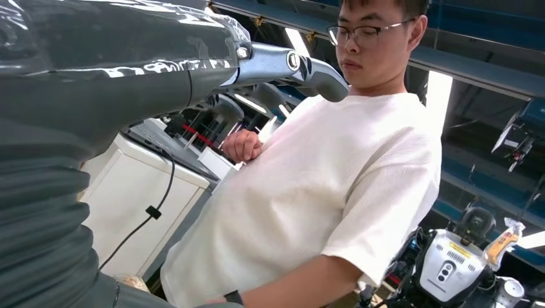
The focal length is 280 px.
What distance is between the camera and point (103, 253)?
48.1 cm
